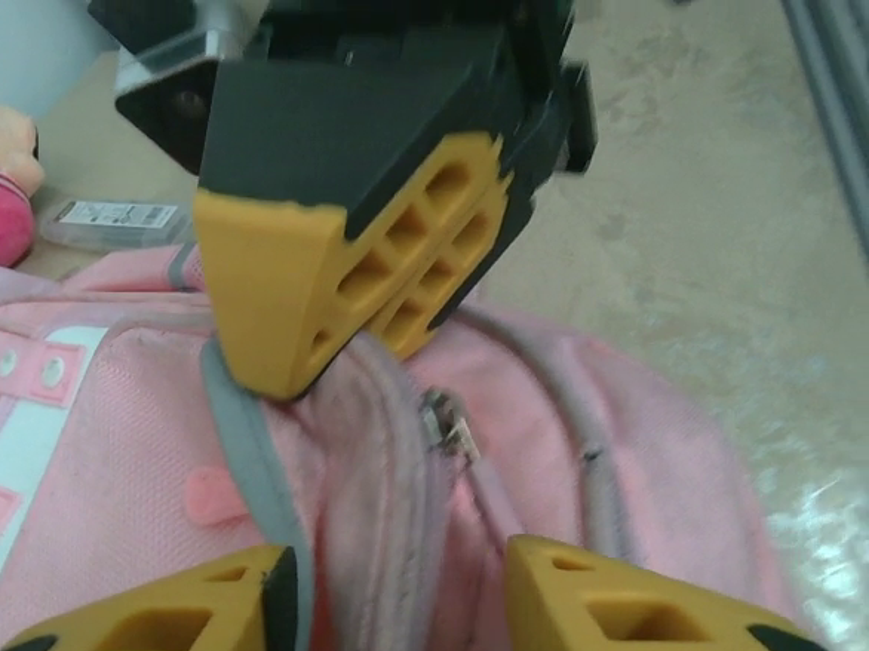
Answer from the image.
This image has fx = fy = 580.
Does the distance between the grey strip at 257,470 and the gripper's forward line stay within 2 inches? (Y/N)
Y.
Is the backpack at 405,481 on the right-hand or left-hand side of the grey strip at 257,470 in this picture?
Right.
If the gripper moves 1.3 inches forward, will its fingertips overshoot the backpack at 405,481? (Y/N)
Y.
